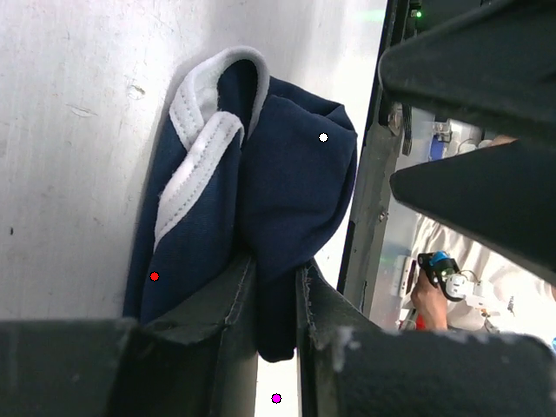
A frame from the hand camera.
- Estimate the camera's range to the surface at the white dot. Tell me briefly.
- Roughly 12.3 cm.
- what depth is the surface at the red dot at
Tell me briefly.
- Approximately 10.2 cm.
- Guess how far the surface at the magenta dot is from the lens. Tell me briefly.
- About 21.9 cm from the camera.
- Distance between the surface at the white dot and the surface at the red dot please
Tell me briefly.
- It's about 6.7 cm.
